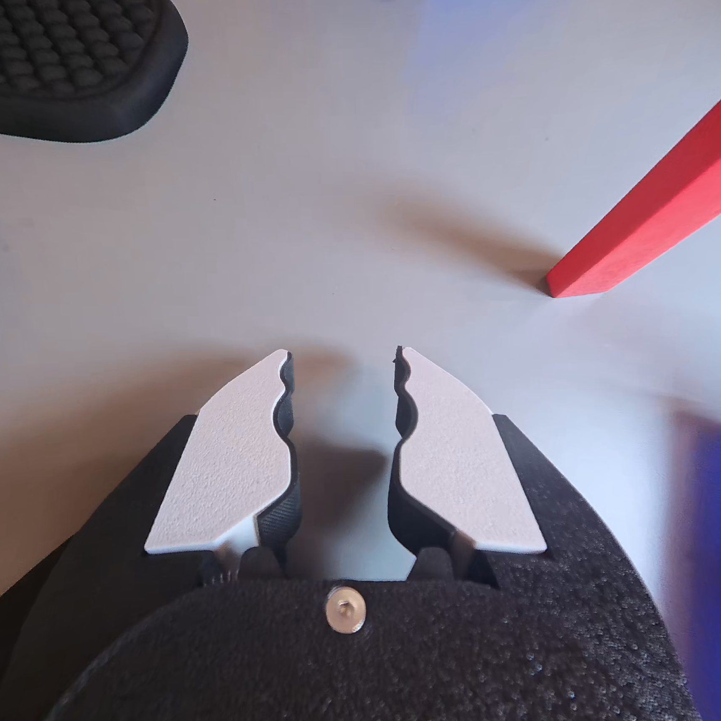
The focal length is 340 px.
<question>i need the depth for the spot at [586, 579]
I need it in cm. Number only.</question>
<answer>5.7</answer>
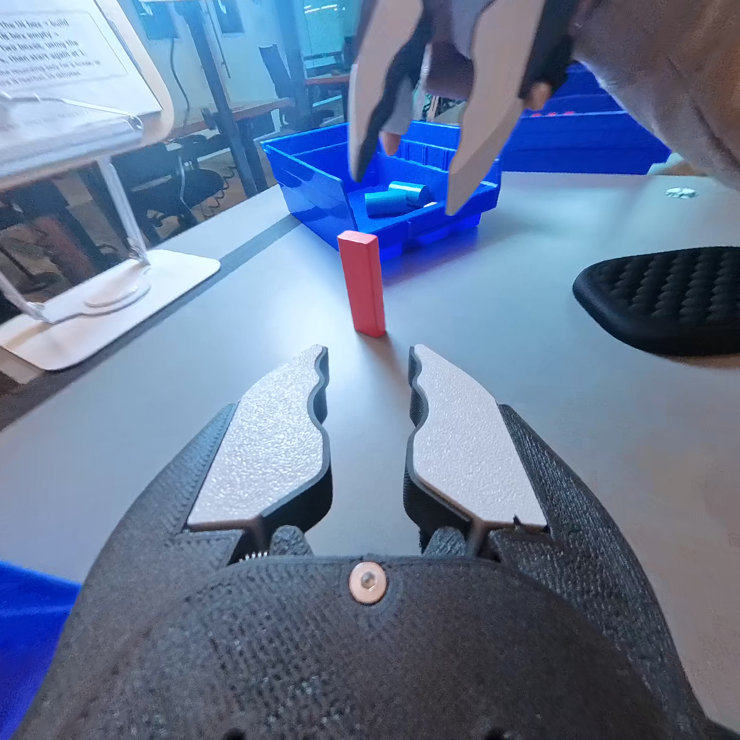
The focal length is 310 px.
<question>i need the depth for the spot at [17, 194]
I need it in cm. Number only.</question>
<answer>109.6</answer>
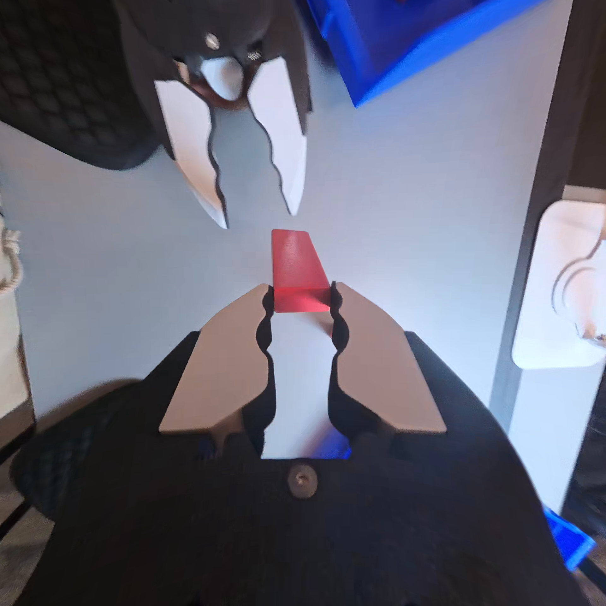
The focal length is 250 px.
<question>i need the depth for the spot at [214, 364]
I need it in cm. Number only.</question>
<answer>8.0</answer>
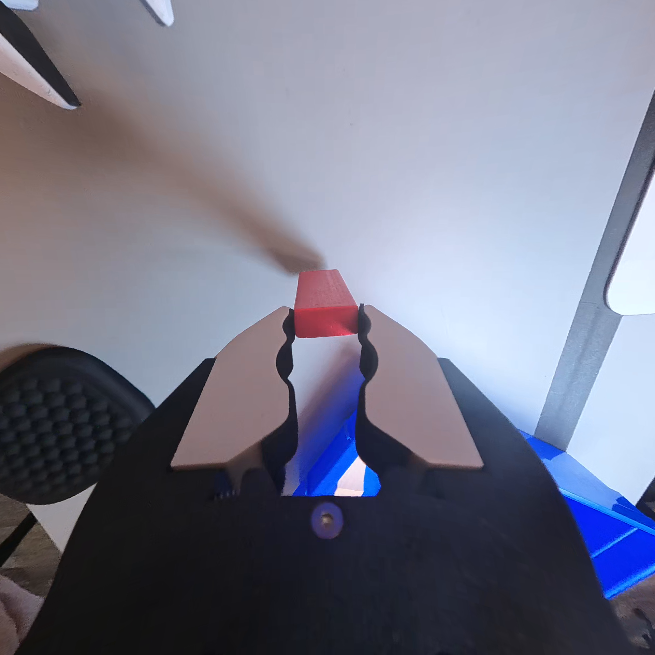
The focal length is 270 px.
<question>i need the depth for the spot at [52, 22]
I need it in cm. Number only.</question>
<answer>15.2</answer>
